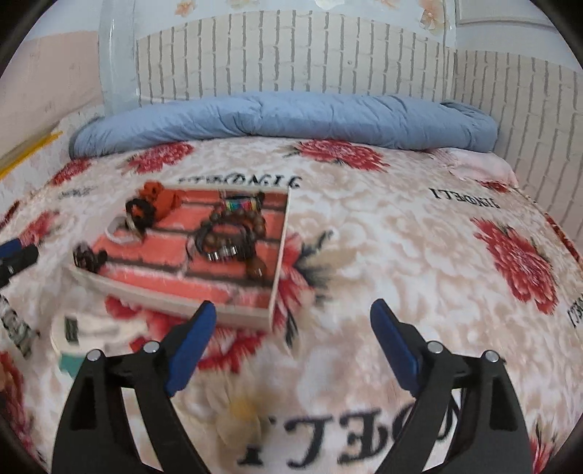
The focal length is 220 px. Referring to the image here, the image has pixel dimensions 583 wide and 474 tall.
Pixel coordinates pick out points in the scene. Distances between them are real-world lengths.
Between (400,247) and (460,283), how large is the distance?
4.11 inches

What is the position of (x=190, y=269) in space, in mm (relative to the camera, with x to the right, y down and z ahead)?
(-124, 37, 254)

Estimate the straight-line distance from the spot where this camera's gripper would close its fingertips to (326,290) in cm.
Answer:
12.4

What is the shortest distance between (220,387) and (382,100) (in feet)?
3.134

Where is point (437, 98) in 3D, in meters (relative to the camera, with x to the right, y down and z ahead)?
(0.833, -0.809, 0.899)

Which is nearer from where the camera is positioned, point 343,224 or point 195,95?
point 343,224

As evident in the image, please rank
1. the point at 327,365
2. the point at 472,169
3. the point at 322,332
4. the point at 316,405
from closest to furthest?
the point at 316,405, the point at 327,365, the point at 322,332, the point at 472,169

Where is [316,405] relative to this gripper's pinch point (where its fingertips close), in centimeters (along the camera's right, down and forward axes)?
(1.9, 10.2, 1.9)

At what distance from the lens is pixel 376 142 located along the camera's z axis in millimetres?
688

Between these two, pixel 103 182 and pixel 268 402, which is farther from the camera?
pixel 103 182

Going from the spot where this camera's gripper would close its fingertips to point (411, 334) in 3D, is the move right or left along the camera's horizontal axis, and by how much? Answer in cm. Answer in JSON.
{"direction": "right", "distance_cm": 4.8}

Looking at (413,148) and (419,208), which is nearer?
(419,208)

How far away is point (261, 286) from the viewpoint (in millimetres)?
243

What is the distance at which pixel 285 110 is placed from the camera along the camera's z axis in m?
0.673

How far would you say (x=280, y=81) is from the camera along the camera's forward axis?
0.920 meters

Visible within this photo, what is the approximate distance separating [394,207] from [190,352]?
0.388m

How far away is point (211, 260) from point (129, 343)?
143mm

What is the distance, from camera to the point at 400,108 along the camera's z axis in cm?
66.0

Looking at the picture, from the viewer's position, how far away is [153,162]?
0.552 m

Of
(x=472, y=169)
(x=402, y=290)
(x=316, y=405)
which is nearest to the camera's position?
(x=316, y=405)

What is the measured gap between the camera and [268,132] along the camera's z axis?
0.692m

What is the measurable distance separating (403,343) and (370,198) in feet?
1.147

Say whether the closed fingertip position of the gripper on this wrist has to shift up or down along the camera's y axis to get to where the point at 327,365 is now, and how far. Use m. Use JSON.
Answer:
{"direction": "down", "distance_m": 0.077}

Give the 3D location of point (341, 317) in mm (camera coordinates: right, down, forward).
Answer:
(51, 80, 219)

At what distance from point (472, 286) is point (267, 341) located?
28.0cm

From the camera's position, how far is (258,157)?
0.547 meters

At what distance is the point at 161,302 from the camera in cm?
18.4
